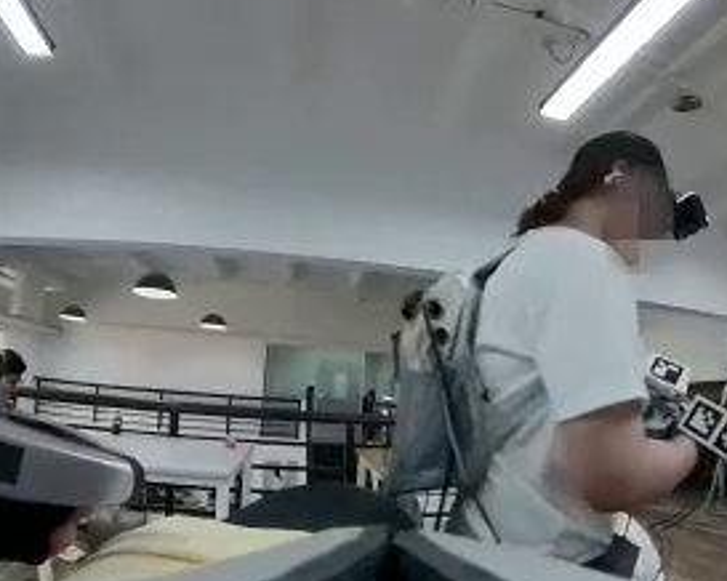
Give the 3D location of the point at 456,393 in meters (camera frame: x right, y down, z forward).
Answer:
(0.140, 0.153, 0.578)

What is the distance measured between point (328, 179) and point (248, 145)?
77.8cm

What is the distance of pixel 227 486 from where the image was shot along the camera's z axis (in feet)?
5.732

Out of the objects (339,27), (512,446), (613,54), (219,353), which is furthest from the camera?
(219,353)

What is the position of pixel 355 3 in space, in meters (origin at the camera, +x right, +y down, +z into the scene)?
(-0.074, -2.160, 2.738)

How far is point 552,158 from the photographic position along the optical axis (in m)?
4.039

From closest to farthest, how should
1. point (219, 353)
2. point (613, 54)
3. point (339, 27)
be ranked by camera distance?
point (613, 54) < point (339, 27) < point (219, 353)

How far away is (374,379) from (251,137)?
11.548 ft

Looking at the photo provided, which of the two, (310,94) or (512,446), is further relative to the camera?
(310,94)

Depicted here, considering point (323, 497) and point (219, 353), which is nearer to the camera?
point (323, 497)

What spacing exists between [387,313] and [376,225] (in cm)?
236.4

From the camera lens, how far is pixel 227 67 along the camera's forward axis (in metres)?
3.397

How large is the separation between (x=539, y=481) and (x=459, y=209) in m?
3.393

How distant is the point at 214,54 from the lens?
3228mm

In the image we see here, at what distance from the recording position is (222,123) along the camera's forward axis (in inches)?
136.02

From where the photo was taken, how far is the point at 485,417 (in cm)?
56.3

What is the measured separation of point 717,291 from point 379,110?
4656 millimetres

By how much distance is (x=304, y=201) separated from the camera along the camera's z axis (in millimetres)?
3423

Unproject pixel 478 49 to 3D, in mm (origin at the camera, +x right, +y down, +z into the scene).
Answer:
(906, -1974, 2986)

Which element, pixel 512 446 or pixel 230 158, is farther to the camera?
pixel 230 158

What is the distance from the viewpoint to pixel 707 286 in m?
4.083

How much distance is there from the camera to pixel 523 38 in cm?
279.9

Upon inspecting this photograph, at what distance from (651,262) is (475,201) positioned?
2276 mm
